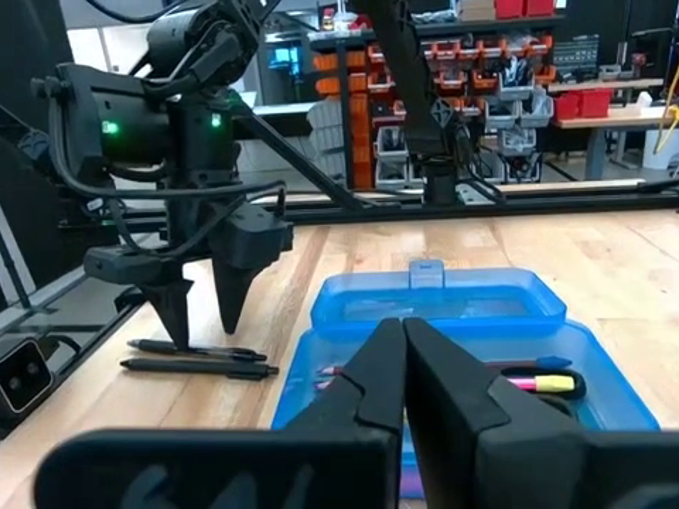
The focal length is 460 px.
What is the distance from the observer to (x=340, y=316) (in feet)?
1.481

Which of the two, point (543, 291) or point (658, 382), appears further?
point (543, 291)

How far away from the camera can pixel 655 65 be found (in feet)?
10.765

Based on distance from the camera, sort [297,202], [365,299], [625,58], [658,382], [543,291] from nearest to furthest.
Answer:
[658,382] < [543,291] < [365,299] < [297,202] < [625,58]

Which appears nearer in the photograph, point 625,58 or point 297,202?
point 297,202

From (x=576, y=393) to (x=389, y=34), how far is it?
0.449 m

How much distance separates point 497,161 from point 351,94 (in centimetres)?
84.4

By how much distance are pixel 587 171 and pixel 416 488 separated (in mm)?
2533

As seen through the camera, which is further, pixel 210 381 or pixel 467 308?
pixel 467 308

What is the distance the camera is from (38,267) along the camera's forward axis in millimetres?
2441

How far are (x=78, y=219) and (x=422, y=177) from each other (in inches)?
22.32

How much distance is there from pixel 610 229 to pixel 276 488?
676 millimetres

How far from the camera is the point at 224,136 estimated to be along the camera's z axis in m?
0.377

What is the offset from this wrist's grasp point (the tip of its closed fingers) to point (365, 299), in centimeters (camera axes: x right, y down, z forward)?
(1.3, 2.7, 36.9)

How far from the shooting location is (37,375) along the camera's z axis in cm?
36.3

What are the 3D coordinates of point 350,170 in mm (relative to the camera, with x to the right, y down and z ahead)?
(61, -461, 2519)

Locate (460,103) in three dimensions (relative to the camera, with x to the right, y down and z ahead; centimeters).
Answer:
(56.3, -70.0, 211.1)

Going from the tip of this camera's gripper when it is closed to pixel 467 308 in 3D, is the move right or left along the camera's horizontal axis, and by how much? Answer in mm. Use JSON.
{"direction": "right", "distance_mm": 111}

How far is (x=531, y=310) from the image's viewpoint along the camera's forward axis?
1.379 feet

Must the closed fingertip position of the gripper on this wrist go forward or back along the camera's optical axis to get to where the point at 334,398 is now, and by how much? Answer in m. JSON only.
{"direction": "back", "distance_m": 0.042}

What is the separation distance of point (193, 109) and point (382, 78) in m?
2.177

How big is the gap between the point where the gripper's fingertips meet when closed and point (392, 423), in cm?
5.0

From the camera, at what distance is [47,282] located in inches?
98.02

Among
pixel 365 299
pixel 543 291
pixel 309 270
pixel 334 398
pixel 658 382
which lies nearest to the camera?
pixel 334 398

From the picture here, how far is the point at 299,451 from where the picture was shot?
34 mm

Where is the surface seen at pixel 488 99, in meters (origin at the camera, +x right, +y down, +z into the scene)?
(0.676, -0.701, 2.049)

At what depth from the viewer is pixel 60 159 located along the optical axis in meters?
0.311
